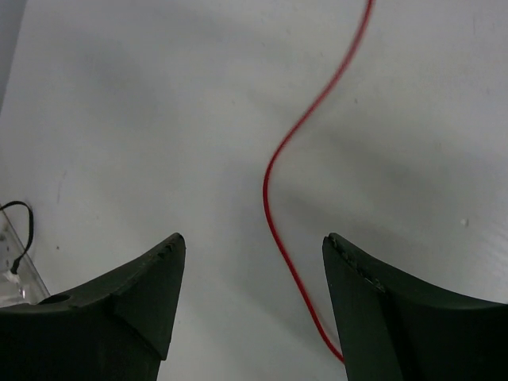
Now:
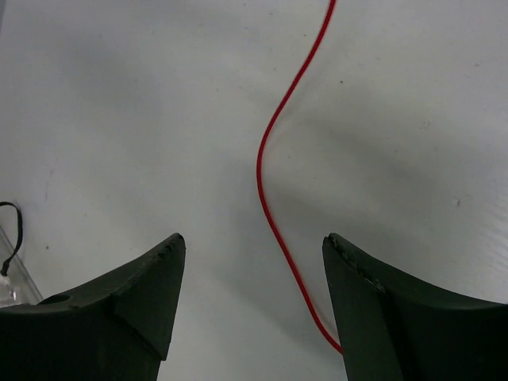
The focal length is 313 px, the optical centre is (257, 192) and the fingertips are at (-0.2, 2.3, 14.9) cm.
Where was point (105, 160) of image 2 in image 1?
[118, 165]
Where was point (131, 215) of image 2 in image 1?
[141, 218]
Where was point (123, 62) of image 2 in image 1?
[140, 70]
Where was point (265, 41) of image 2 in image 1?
[283, 58]
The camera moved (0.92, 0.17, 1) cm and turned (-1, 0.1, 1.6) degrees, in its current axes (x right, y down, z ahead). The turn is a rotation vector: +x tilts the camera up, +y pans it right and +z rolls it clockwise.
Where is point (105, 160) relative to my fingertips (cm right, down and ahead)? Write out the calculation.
In image 1: (118, 165)
Lens distortion: small, but there's too little parallax to triangulate reliably
Depth ≈ 31.9 cm
Right of the camera ≈ -15.7 cm
Down from the camera ≈ -3.3 cm
From the fingertips = (right, down, depth) - fingertips = (-15.7, -3.3, 31.9) - (-0.2, 2.3, 14.9) = (-15.5, -5.6, 17.0) cm
Between the fingers? no
